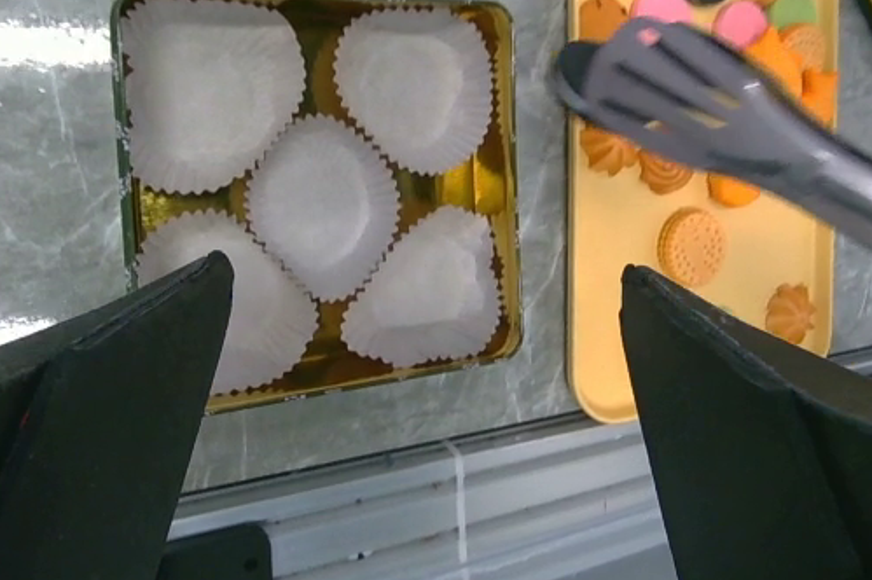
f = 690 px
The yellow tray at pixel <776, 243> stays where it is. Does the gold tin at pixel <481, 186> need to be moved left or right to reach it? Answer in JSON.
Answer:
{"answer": "right"}
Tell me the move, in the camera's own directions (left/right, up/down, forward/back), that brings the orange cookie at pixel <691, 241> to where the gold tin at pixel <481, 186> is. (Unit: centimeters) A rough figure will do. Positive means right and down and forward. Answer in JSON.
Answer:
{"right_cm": -13, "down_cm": -3, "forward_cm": -8}
